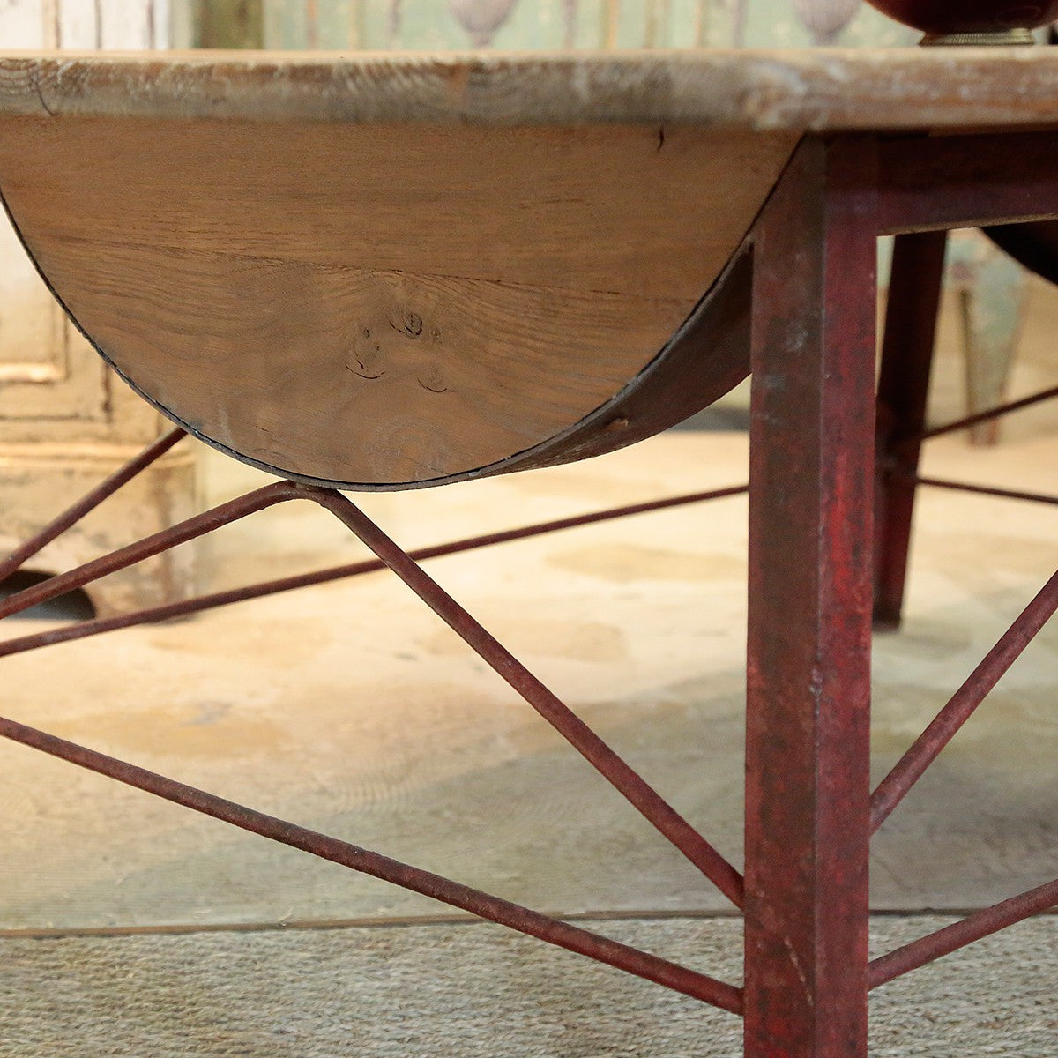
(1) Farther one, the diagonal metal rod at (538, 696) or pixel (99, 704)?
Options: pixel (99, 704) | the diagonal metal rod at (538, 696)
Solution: pixel (99, 704)
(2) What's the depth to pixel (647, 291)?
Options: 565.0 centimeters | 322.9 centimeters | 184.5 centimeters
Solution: 184.5 centimeters
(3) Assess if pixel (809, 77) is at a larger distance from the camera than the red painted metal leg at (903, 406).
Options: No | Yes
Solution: No
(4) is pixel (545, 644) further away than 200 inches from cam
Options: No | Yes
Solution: No
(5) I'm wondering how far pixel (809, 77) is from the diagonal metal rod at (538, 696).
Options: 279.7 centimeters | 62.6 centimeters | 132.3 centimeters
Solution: 62.6 centimeters
